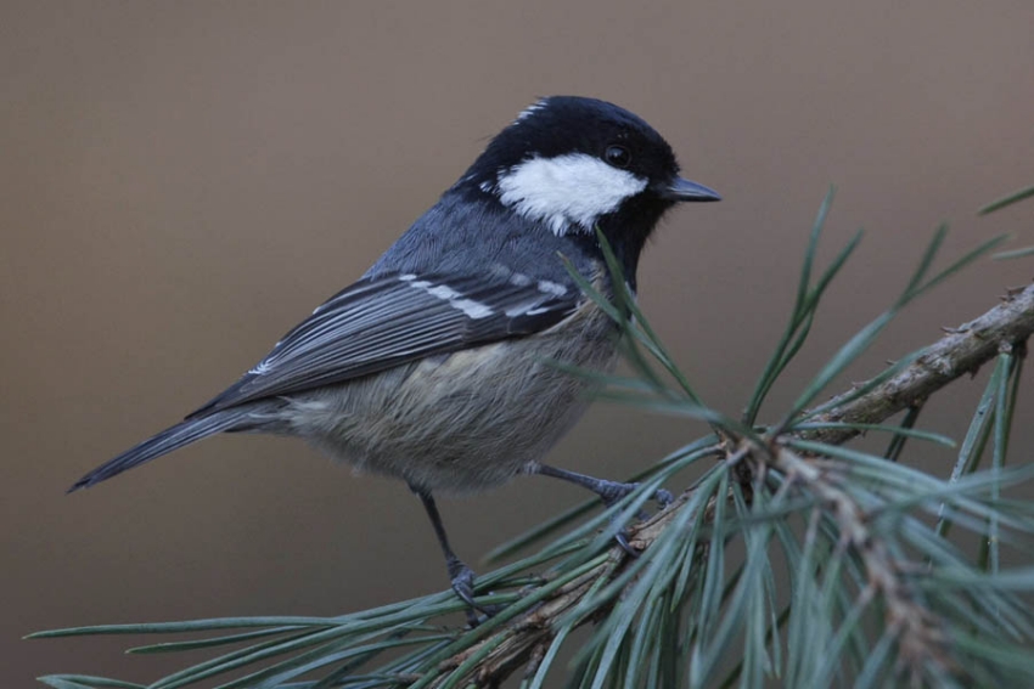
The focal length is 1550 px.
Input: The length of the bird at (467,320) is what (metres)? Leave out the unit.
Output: 0.101
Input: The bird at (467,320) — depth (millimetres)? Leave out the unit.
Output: 226
